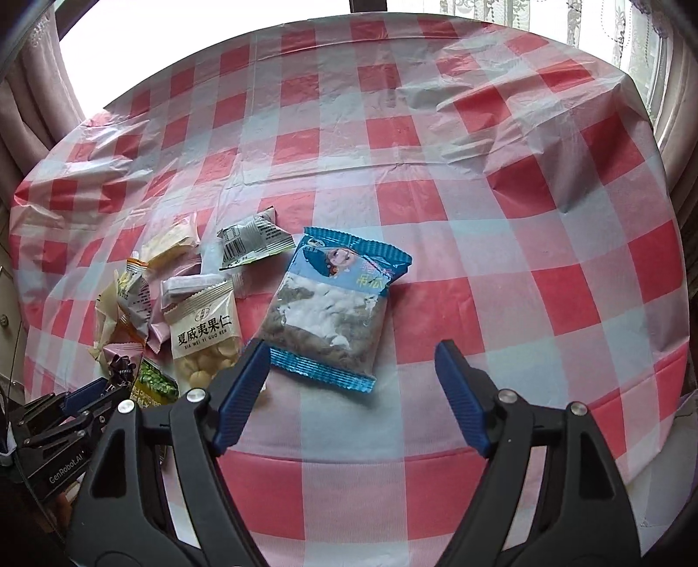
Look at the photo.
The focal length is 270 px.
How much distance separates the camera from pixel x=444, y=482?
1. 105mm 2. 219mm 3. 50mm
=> 1
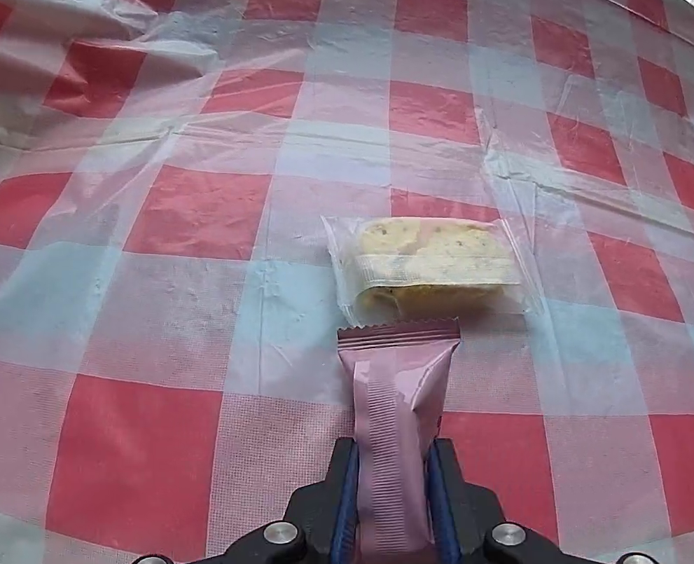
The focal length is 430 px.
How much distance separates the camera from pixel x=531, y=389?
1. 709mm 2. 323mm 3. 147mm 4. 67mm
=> 3
